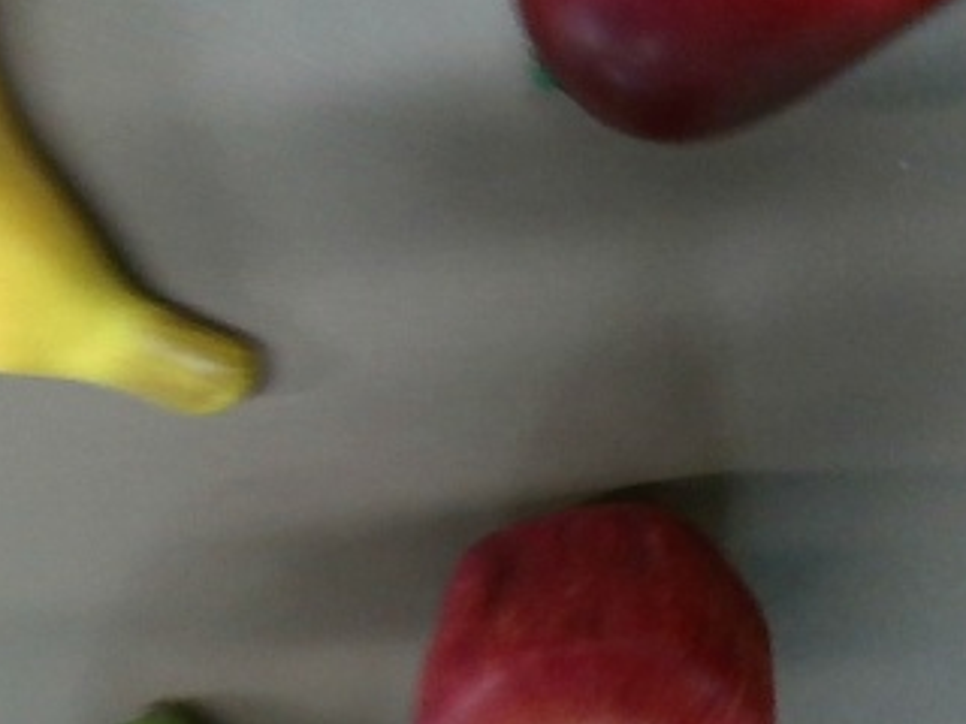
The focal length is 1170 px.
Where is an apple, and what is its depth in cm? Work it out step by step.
Position in the image: (596, 692)
Edges: (415, 717), (774, 717)
Span in pixels = 774 - 415 = 359 px
Actual span ≈ 6.2 cm
Depth = focal length · actual span / span in pixels = 1170 · 6.2 / 359 = 20.2 cm
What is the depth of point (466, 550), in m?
0.237
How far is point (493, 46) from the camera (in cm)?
20.7
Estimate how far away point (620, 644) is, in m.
0.193
